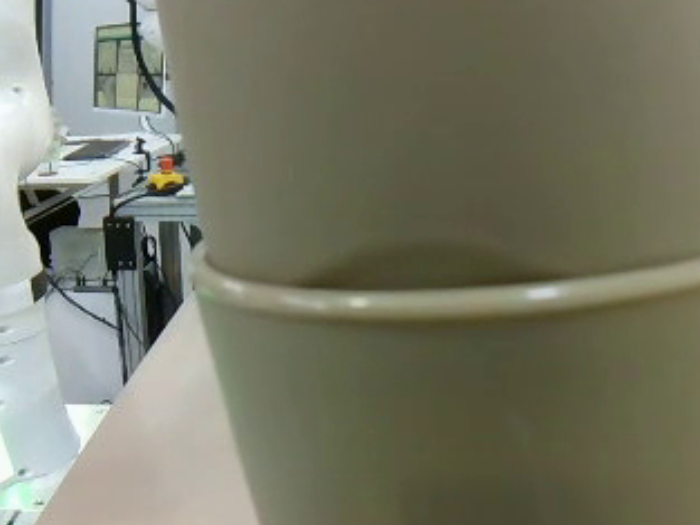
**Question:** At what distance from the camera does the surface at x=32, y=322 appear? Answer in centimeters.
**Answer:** 78.7

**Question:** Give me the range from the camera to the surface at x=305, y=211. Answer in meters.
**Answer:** 0.068

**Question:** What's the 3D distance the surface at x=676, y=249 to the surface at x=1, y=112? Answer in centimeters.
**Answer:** 76.8

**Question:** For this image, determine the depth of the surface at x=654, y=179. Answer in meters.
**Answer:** 0.061

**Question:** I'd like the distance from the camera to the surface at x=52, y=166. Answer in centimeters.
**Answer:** 263.0

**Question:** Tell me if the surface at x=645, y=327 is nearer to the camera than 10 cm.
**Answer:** yes

